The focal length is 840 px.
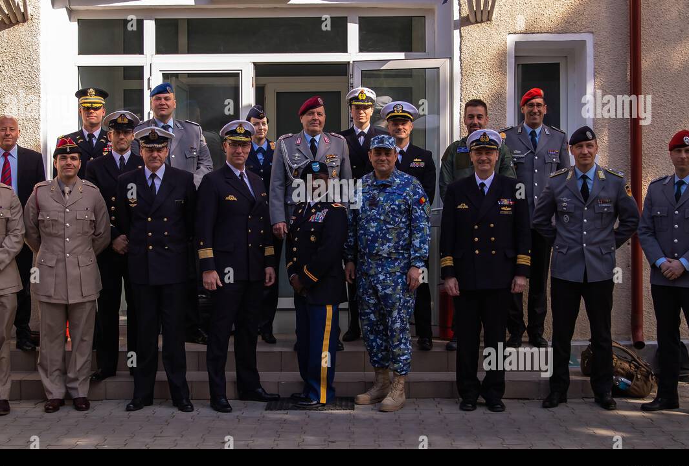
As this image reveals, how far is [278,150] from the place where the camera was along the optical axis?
758 centimetres

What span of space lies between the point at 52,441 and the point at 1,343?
134cm

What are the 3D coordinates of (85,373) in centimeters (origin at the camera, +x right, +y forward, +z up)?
(-218, 702, -119)

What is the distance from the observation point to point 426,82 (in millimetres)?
8797

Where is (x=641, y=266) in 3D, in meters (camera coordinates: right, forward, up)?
(3.00, 8.54, -0.34)

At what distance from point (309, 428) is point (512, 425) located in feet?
5.07

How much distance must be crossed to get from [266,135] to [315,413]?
342 cm

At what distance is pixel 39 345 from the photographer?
25.4 ft

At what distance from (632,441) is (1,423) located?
475 cm

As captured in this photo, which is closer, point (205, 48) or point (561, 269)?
point (561, 269)

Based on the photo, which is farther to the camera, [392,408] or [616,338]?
[616,338]

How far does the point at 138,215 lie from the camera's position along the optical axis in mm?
6852

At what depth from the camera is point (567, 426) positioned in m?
6.37

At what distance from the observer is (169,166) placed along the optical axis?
23.0 feet

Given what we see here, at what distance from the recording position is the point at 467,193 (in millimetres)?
6964

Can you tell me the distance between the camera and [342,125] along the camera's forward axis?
32.7ft

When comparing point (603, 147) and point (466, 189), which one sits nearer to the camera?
point (466, 189)

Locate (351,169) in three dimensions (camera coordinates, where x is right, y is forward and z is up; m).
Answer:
(0.06, 7.73, 0.59)

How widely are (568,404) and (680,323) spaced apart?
2078mm

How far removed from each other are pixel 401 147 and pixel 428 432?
2703 mm

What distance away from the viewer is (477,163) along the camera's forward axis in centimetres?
692
